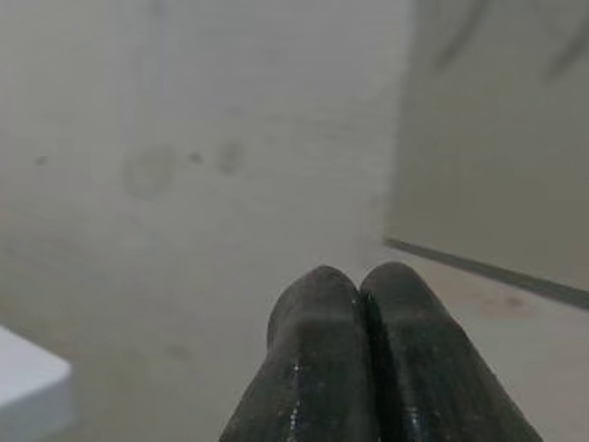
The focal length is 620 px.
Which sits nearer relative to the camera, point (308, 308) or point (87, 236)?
point (308, 308)

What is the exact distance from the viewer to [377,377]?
0.233 ft

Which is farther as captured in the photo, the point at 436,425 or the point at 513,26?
the point at 513,26

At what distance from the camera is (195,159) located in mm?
468

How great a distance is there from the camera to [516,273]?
32.2 cm

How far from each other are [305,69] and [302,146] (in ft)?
0.153

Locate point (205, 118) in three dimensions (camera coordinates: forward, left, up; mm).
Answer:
(453, 64, 73)

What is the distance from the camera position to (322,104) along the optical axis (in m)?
0.385

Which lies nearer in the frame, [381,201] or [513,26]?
[513,26]

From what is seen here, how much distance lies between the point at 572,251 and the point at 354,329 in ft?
0.856

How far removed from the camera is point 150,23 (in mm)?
471

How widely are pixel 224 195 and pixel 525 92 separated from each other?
0.743 feet

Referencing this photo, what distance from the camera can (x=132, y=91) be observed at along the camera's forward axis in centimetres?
50.0

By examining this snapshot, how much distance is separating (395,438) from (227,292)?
417 millimetres

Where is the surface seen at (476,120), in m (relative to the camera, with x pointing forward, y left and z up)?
(0.323, -0.093, 0.051)

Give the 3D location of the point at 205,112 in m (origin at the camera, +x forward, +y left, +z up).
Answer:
(0.452, 0.063, 0.077)

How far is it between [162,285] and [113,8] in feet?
0.727

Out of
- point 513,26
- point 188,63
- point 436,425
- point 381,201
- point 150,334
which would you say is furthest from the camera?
point 150,334

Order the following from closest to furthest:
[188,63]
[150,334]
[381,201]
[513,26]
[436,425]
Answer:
1. [436,425]
2. [513,26]
3. [381,201]
4. [188,63]
5. [150,334]

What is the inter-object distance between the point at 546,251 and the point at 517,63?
93 millimetres

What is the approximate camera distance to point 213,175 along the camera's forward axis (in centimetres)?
45.9

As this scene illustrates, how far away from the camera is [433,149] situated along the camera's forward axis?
0.342m

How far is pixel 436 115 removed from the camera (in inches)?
13.27
